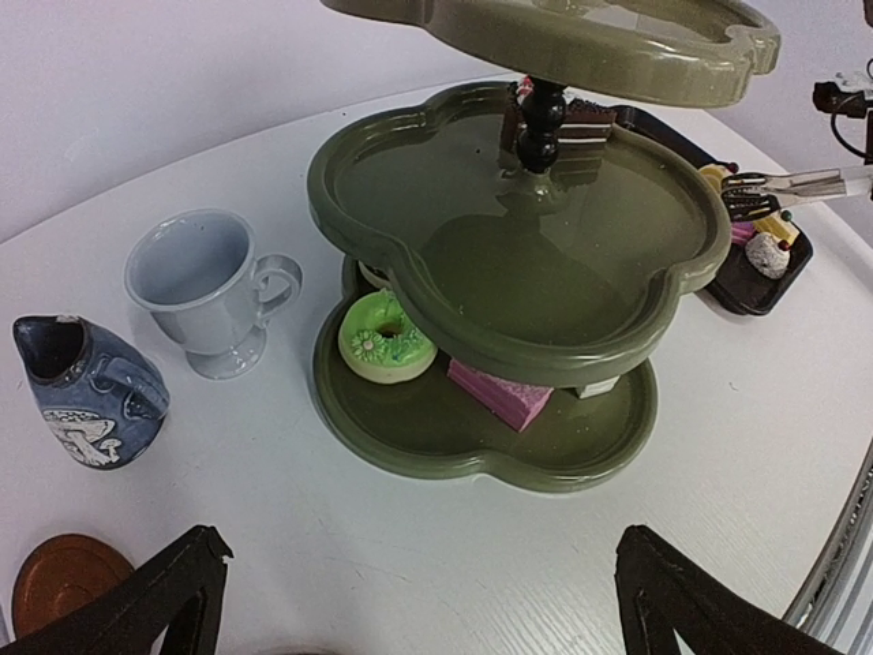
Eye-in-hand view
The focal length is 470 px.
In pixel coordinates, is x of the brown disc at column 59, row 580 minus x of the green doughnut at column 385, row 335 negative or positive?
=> negative
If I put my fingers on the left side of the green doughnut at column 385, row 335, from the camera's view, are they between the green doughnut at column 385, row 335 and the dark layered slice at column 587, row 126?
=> no
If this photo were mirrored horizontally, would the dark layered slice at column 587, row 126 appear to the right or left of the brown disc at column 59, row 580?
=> left
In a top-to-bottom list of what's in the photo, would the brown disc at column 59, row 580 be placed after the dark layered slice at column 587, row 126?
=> yes
